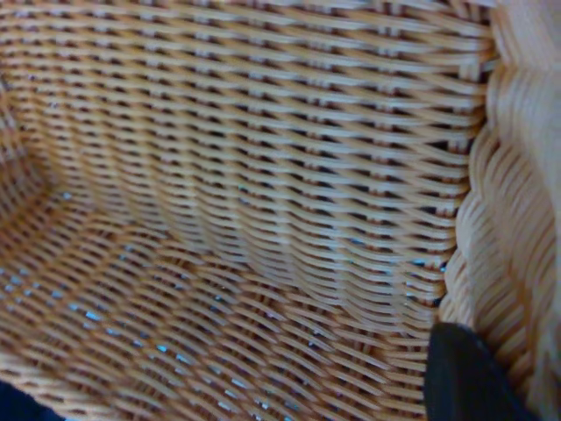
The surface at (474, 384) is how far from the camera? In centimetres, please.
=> 9.7 centimetres
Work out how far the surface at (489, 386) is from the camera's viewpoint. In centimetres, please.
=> 9.6 centimetres
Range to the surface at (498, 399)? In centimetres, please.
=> 9.2 centimetres
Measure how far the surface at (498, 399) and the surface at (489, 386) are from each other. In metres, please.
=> 0.004 metres
